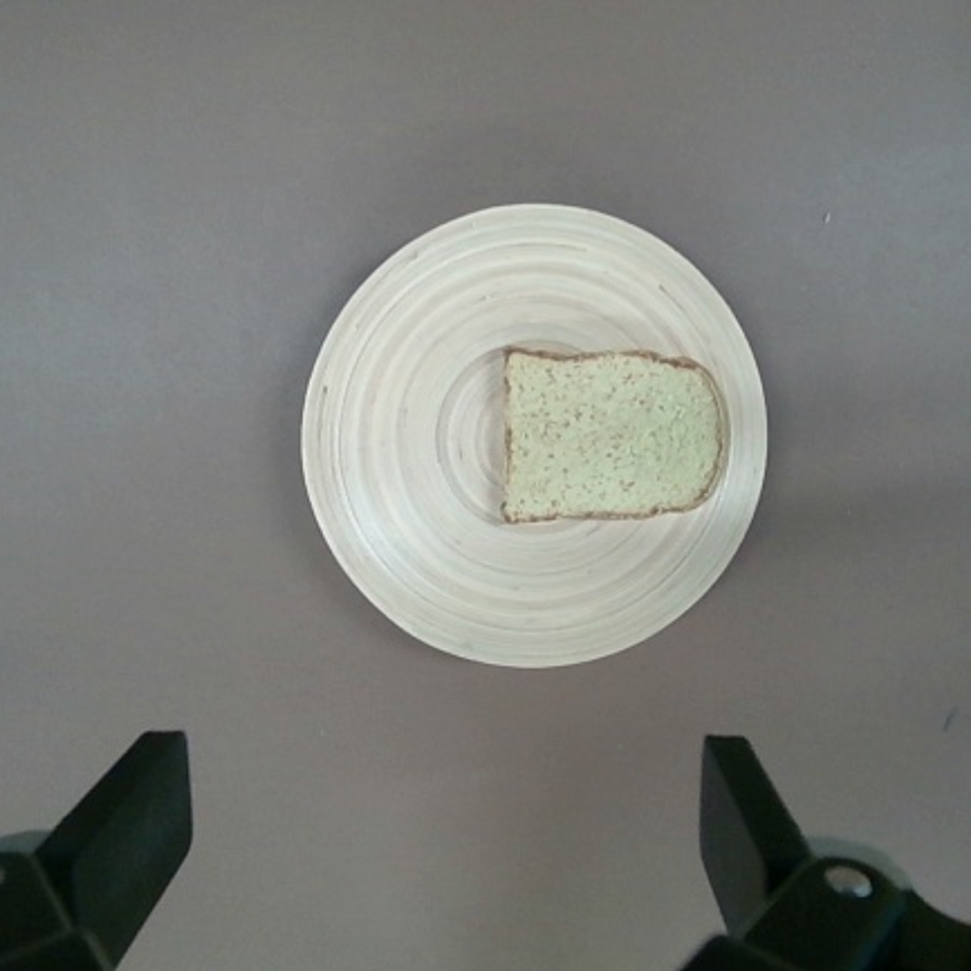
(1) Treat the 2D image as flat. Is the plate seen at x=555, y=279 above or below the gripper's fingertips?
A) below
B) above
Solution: B) above
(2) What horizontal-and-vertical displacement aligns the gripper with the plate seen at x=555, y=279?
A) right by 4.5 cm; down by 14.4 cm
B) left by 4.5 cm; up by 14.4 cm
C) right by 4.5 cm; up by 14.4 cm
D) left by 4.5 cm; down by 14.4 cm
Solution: C) right by 4.5 cm; up by 14.4 cm
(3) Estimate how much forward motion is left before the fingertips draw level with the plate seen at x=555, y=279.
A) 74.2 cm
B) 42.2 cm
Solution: B) 42.2 cm
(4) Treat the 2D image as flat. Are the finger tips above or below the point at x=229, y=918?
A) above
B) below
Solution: A) above
